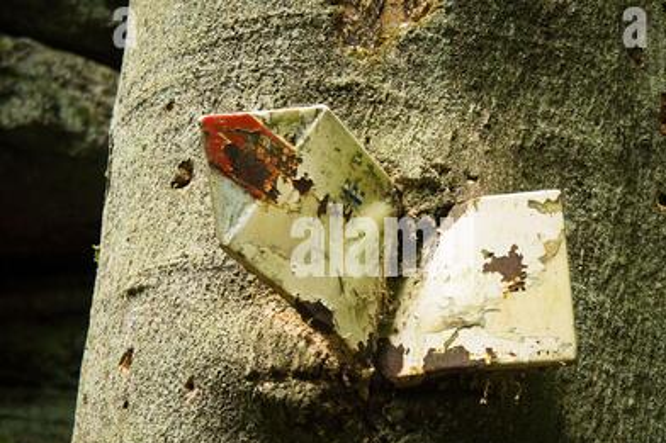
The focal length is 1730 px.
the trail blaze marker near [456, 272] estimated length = 0.168 m.
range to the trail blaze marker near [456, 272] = 0.713 m.
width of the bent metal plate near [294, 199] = 0.072 m.
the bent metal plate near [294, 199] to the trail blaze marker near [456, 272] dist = 0.074 m.
